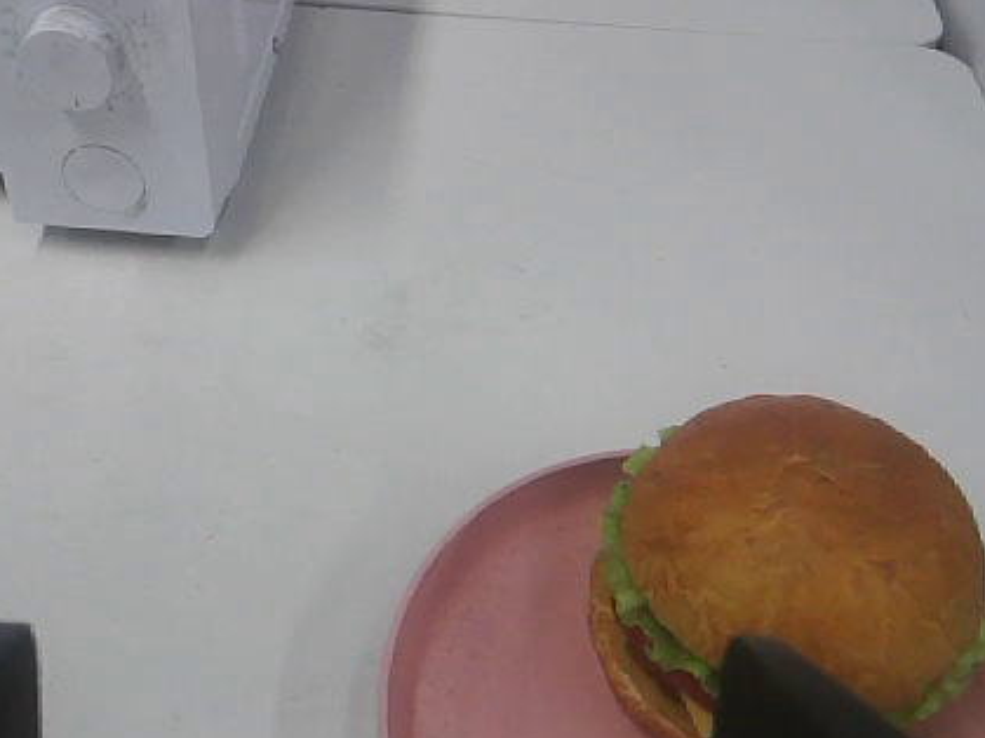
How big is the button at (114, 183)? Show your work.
Real size ≈ 3.5 cm
Endpoints: (67, 160), (143, 198)
Size in the image = √((143 - 67)² + (198 - 160)²) = 85 px
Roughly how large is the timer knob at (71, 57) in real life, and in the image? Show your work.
Real size ≈ 3.8 cm
Endpoints: (46, 96), (100, 16)
Size in the image = √((100 - 46)² + (96 - 16)²) = 97 px
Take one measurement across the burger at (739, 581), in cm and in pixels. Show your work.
Real size ≈ 11.8 cm
Endpoints: (591, 618), (975, 523)
Size in the image = √((975 - 591)² + (618 - 523)²) = 396 px
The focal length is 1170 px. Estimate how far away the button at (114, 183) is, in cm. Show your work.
Depth = focal length · real size / size in the image = 1170 · 3.5 / 85 = 48.2 cm
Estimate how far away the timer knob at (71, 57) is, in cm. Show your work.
Depth = focal length · real size / size in the image = 1170 · 3.8 / 97 = 45.8 cm
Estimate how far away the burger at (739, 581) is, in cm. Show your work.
Depth = focal length · real size / size in the image = 1170 · 11.8 / 396 = 34.9 cm
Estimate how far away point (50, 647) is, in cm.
40.6
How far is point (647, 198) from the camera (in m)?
0.58
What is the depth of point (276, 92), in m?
0.64
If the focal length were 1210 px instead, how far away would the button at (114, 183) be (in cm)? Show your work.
Depth = focal length · real size / size in the image = 1210 · 3.5 / 85 = 49.8 cm
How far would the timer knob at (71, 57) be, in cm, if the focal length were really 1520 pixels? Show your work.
Depth = focal length · real size / size in the image = 1520 · 3.8 / 97 = 59.5 cm
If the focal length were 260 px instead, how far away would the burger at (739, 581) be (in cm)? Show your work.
Depth = focal length · real size / size in the image = 260 · 11.8 / 396 = 7.7 cm
